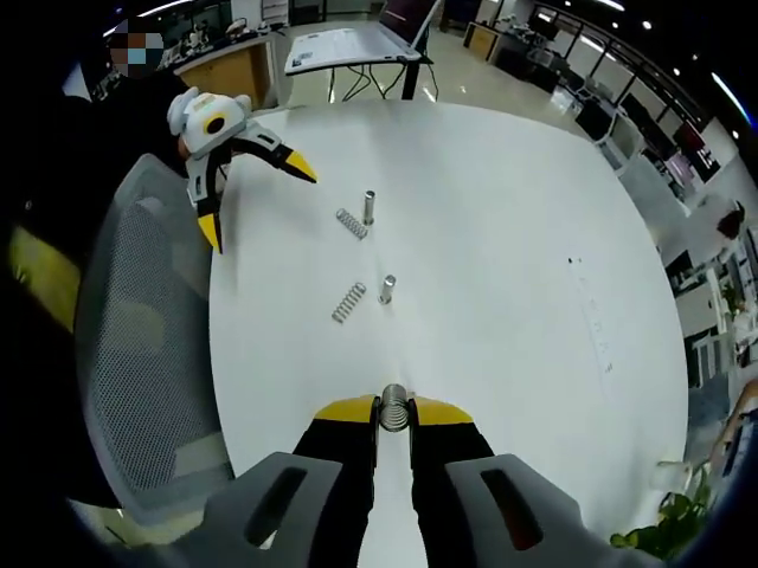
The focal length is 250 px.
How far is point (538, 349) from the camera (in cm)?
30.2
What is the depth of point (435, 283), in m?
0.319
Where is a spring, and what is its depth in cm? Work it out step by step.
Pixel: (357, 292)
Edges: (336, 319), (362, 284)
Size in pixels = sqrt((362 - 336)**2 + (319 - 284)**2) = 44 px
Actual size ~ 5.3 cm
Distance from the camera = focal length * actual size / size in pixels = 250 * 5.3 / 44 = 30.1 cm
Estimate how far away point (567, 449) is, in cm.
24.9
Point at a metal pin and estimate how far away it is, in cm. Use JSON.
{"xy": [387, 286], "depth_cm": 25.8}
